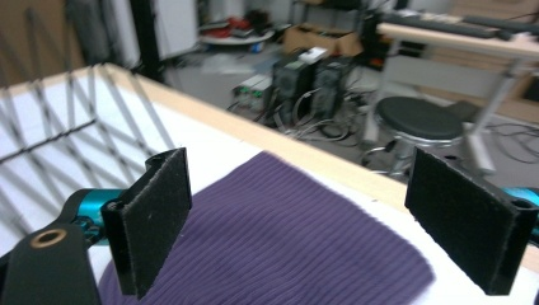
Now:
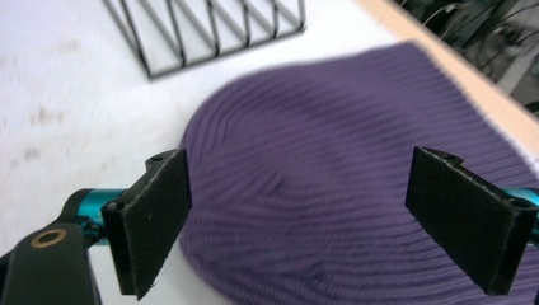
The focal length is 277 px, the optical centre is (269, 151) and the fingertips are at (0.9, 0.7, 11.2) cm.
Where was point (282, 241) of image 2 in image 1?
out of view
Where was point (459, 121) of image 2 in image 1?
[312, 197]
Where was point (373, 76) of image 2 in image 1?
[243, 188]
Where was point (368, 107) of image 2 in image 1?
[243, 214]
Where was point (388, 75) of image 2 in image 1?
[254, 182]
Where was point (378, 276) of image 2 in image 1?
out of view
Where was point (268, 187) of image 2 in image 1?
out of view
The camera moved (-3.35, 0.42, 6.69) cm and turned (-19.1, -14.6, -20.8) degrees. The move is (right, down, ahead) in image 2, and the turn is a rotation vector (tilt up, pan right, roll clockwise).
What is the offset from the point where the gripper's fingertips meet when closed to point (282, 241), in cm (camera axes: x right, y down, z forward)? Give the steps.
Match in image 1: out of view, so can't triangulate
Estimated depth ≈ 15.6 cm
Right of the camera = (x − centre x) × depth ÷ focal length = (282 − 269) × 15.6 ÷ 277 = 0.7 cm
Down from the camera = (y − centre y) × depth ÷ focal length = (241 − 151) × 15.6 ÷ 277 = 5.1 cm
From the fingertips = (right, down, depth) − fingertips = (0.7, 5.1, 15.6) − (0.9, 0.7, 11.2) = (-0.2, 4.4, 4.4) cm
Between the fingers? no
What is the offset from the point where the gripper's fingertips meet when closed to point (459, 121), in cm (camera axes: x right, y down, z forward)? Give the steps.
Match in image 1: (312, 197)
Lens distortion: small
With the camera's turn undone = (312, 197) rotated by (19.1, 14.6, 20.8) degrees = (383, 132)
Disparity in x = 383 − 459 = -76 px
Pixels from centre = 383 − 269 = 114 px
Depth = (focal length × move right − pixels from centre × move ahead) ÷ disparity = (277 × (-3.35) − 114 × 6.69) ÷ (-76) = (-927.95 − 762.66) ÷ (-76) = -1690.61 ÷ (-76) = 22.2 cm
Right of the camera ≈ 15.4 cm
Down from the camera ≈ -2.5 cm
From the fingertips = (right, down, depth) − fingertips = (15.4, -2.5, 22.2) − (0.9, 0.7, 11.2) = (14.5, -3.2, 11.0) cm
Between the fingers? no
